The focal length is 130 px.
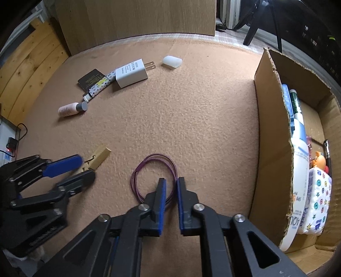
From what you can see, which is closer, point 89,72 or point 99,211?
point 99,211

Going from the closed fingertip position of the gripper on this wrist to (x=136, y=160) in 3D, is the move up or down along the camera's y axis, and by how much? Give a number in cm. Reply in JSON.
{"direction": "up", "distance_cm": 2.3}

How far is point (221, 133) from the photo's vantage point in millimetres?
138

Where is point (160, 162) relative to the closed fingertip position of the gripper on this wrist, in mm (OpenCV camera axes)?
(-12, -21, 6)

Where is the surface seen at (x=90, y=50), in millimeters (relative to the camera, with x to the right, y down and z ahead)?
(-273, -334, 291)

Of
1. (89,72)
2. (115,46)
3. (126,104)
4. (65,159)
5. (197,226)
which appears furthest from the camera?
(115,46)

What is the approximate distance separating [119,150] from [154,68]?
144 millimetres

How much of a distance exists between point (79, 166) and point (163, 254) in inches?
5.79

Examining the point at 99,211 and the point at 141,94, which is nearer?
the point at 99,211

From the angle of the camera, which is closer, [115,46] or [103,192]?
[103,192]

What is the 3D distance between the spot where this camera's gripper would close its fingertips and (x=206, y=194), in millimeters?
36

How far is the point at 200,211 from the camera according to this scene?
0.07 metres

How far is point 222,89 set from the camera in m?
0.16

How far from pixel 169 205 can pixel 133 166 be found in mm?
57

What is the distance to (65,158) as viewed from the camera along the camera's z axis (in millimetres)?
124

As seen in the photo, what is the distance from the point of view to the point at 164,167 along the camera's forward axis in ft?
0.44

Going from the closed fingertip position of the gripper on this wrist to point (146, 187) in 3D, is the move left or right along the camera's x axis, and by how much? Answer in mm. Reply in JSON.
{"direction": "left", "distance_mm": 26}

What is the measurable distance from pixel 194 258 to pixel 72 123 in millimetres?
258

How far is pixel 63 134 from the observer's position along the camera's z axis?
0.17 m

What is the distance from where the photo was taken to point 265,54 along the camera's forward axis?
0.337ft

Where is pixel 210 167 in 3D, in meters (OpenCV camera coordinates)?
(0.040, 0.020, 0.127)

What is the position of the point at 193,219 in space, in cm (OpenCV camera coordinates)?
(1.4, 4.4, 7.2)

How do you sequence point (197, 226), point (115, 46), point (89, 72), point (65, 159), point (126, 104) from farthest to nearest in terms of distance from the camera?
point (115, 46) > point (89, 72) > point (126, 104) > point (65, 159) > point (197, 226)

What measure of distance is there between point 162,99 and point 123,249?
0.531ft

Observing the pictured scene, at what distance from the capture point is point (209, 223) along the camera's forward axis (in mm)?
63

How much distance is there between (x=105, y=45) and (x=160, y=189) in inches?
17.54

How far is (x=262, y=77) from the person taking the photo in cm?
12.2
